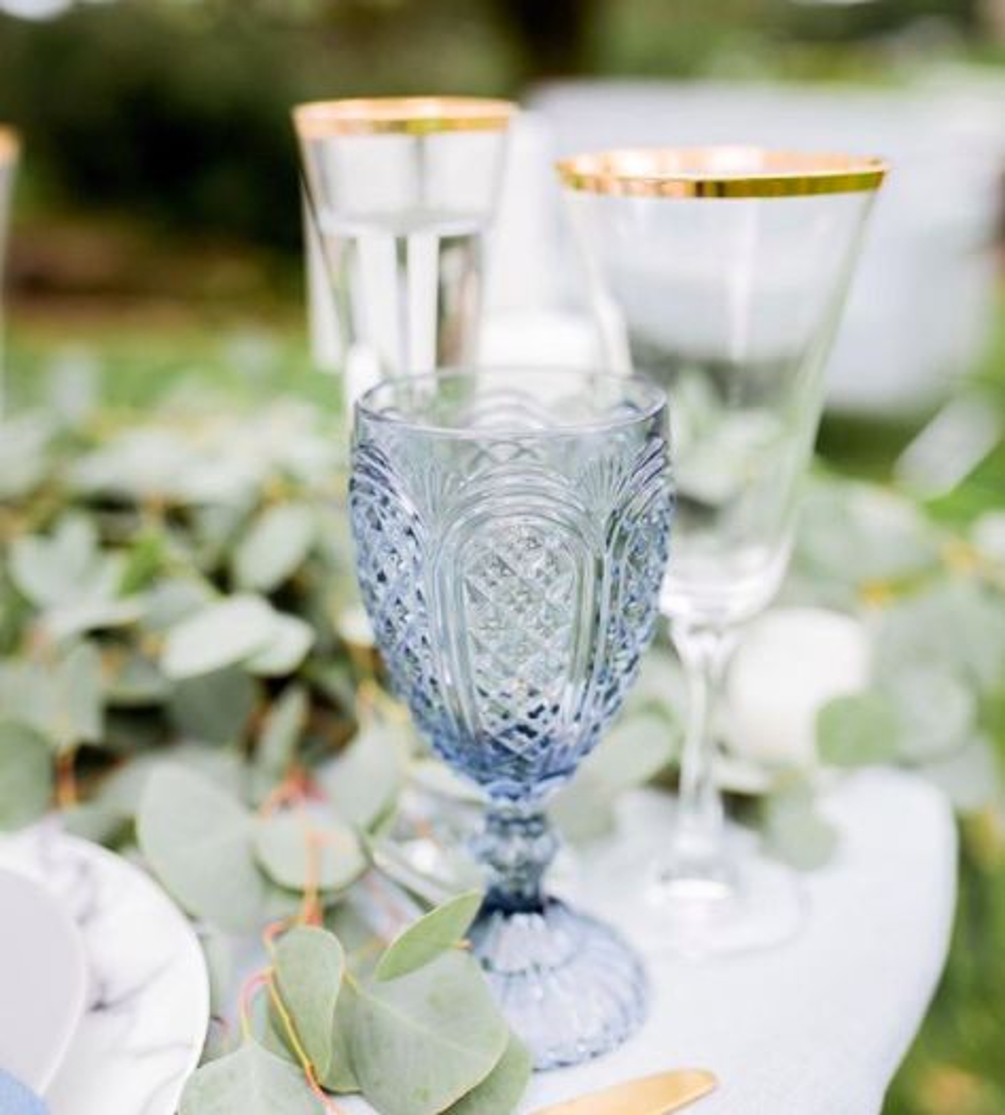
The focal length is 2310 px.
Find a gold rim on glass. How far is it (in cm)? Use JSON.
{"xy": [719, 172], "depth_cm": 59.0}
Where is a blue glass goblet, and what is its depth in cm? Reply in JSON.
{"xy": [522, 636], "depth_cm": 54.1}
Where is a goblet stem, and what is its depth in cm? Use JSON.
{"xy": [698, 768], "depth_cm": 64.4}
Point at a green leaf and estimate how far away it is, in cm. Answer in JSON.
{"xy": [202, 848], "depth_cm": 59.0}
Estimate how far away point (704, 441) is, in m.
0.655
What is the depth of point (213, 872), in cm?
58.7
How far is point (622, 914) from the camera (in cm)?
63.6
